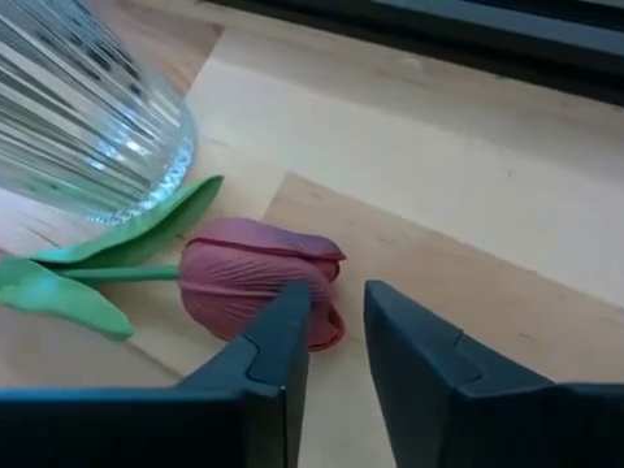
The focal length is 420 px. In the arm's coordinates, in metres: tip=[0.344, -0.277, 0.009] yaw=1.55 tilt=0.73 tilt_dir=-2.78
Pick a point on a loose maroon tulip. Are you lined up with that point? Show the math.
Loose maroon tulip: at (256, 276)
Where the gripper would land, going straight down: (359, 308)
Gap right in the image ≈ -0.023 m
Gap up in the image ≈ 0.007 m
Image right, in the arm's axes = (cos(yaw), sin(yaw)) = (cos(1.55), sin(1.55)) = (0.021, 1.000)
Image up, in the arm's axes = (-sin(yaw), cos(yaw)) = (-1.000, 0.021)
Move = gap right · image right + gap up · image up = -0.023 · (0.021, 1.000) + 0.007 · (-1.000, 0.021) = (-0.007, -0.023) m
New position = tip + move = (0.344, -0.277) + (-0.007, -0.023) = (0.337, -0.300) m
Distance to move = √((-0.007)² + (-0.023)²) = 0.024 m
Lined up (within 0.02 m)? 0.024 ≥ 0.02, so no
